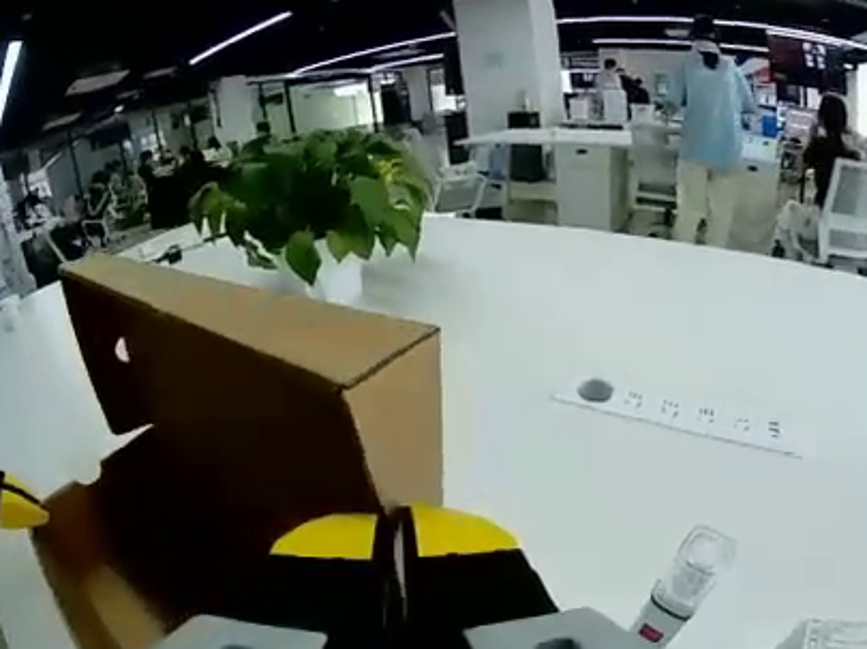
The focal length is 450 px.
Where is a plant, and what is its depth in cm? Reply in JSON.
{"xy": [345, 189], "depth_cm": 62.6}
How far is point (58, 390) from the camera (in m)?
0.594
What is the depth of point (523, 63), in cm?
462.2
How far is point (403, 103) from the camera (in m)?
5.485
